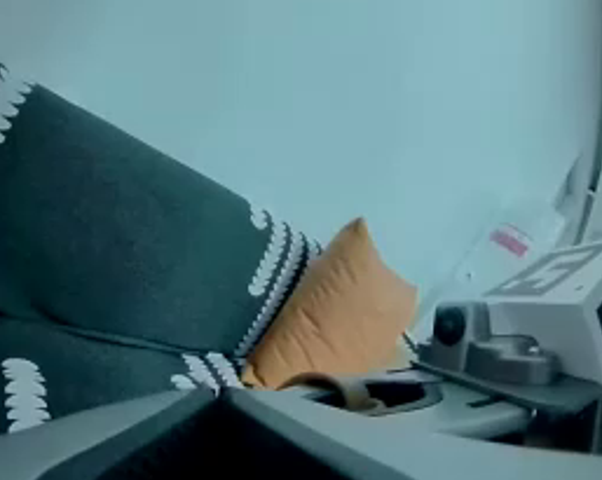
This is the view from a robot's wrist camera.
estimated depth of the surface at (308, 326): 73.8 centimeters
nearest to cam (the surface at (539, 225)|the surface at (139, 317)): The surface at (139, 317)
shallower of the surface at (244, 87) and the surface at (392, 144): The surface at (244, 87)
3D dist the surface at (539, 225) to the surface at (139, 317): 178.0 centimeters
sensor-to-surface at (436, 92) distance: 98.2 centimeters
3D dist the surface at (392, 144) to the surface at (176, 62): 63.8 centimeters
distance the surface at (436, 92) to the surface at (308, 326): 75.1 centimeters
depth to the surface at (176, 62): 49.3 centimeters
